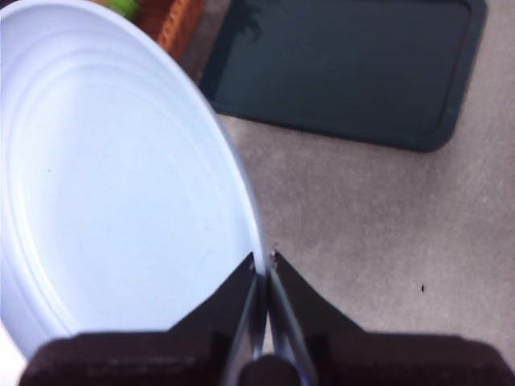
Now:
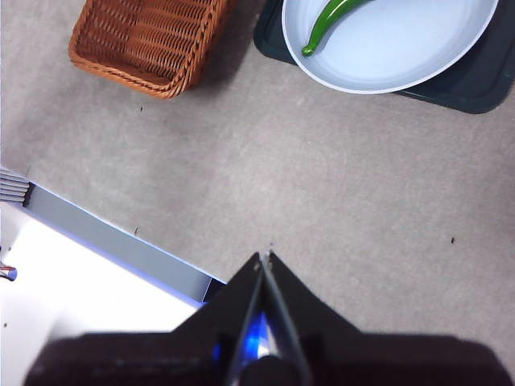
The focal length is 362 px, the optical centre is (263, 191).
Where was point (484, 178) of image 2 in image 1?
[445, 217]
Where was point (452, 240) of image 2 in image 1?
[422, 288]
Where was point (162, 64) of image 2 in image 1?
hidden
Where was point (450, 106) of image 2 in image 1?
[398, 147]
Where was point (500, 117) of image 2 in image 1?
[451, 153]
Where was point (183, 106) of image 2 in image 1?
hidden
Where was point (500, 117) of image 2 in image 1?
[451, 154]
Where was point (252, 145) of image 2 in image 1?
hidden
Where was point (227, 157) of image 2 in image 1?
hidden
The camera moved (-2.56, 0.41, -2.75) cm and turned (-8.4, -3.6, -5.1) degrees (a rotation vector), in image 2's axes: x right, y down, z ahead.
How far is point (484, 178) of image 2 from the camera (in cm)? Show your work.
Same point in image 1: (445, 217)
Lens distortion: small
With the camera's turn undone = (445, 217) rotated by (8.4, 3.6, 5.1) degrees = (473, 182)
Disparity in x = 473 - 484 = -11 px
Pixels from centre = 473 - 263 = 210 px
Depth = (focal length * move right - pixels from centre * move ahead) / disparity = (362 * (-2.56) - 210 * (-2.75)) / (-11) = (-926.72 - (-577.5)) / (-11) = -349.22 / (-11) = 31.7 cm
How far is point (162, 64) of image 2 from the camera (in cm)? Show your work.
Same point in image 1: hidden, so can't triangulate
Depth by eye ≈ 45.8 cm
